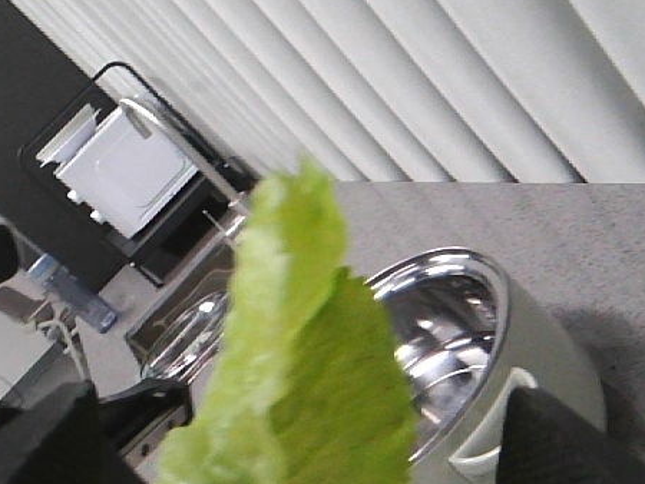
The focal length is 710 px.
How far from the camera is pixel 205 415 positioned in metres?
0.111

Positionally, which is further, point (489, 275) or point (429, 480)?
point (489, 275)

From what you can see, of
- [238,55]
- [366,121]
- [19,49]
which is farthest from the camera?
[19,49]

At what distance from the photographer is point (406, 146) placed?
1.089 metres

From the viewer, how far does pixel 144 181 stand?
1.932 metres

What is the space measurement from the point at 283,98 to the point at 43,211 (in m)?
1.347

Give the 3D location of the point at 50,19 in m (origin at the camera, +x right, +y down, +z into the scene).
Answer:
(-0.832, -0.683, 2.193)

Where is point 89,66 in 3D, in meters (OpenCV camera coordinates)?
(-0.750, -0.565, 2.300)

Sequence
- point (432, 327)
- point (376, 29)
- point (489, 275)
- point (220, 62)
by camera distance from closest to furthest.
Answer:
point (489, 275) → point (432, 327) → point (376, 29) → point (220, 62)

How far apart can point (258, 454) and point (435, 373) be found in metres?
0.533

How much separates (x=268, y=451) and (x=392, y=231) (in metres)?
0.975

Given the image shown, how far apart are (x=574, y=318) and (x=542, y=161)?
0.792 feet

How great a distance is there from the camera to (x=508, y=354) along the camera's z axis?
0.443 m

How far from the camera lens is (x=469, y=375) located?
0.589 meters

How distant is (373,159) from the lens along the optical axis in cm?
121.9

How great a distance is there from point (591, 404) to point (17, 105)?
7.295ft

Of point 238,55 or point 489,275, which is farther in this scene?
point 238,55

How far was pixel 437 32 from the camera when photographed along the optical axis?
779 mm

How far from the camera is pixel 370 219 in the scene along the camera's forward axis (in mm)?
1151

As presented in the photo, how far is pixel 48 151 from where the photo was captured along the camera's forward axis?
78.59 inches

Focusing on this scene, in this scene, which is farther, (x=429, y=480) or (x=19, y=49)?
(x=19, y=49)

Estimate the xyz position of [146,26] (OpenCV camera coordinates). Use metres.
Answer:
(-0.374, -0.459, 1.525)

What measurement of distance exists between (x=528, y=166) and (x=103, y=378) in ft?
3.892
